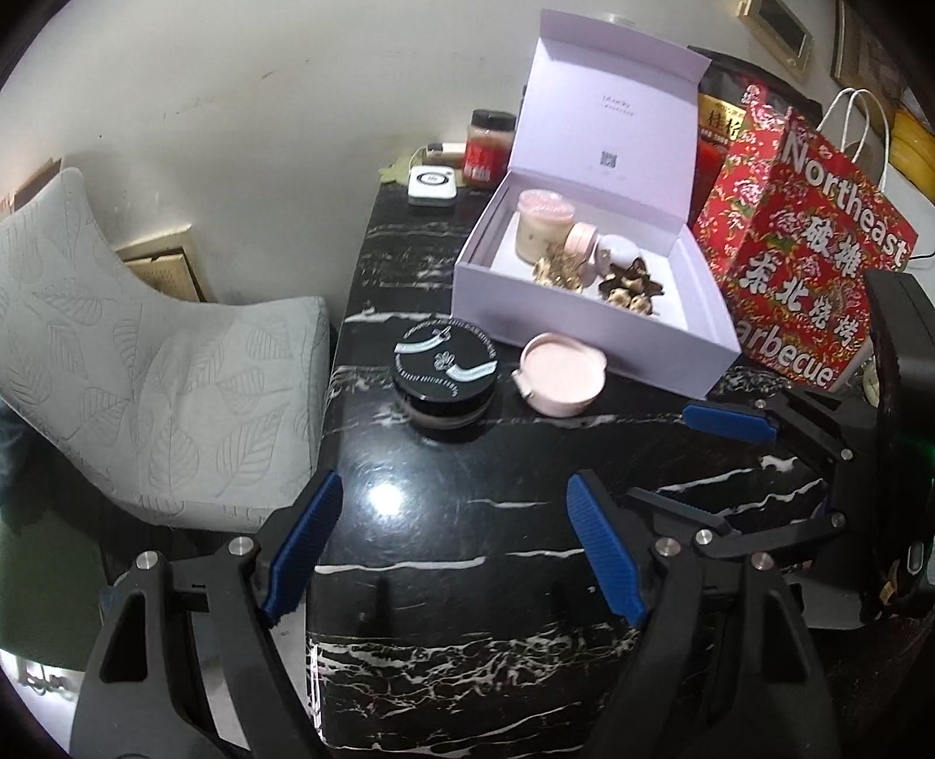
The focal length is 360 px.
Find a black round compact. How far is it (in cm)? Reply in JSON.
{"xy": [443, 362], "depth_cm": 21.2}
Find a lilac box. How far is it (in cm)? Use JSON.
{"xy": [608, 122], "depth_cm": 32.0}
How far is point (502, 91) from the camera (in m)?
0.439
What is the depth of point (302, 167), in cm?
51.5
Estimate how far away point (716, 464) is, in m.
0.210
